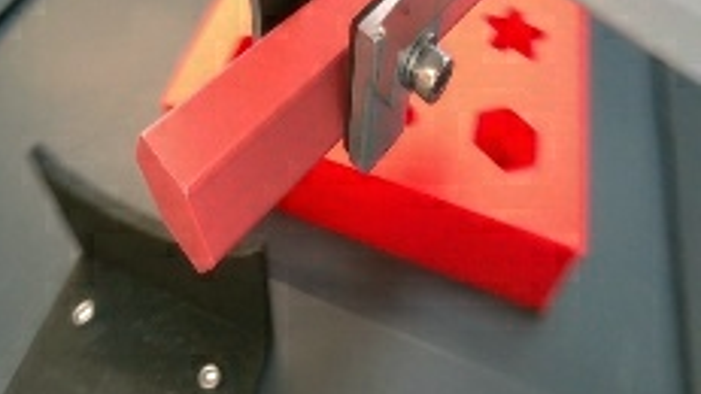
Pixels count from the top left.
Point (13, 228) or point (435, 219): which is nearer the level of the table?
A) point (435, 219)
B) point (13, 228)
B) point (13, 228)
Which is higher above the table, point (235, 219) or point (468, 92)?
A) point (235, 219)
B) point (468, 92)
A) point (235, 219)
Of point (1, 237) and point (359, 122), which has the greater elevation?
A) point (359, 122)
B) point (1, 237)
A) point (359, 122)
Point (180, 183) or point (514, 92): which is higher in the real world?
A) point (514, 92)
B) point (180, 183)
B) point (180, 183)
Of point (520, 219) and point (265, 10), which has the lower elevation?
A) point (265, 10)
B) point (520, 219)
B) point (520, 219)
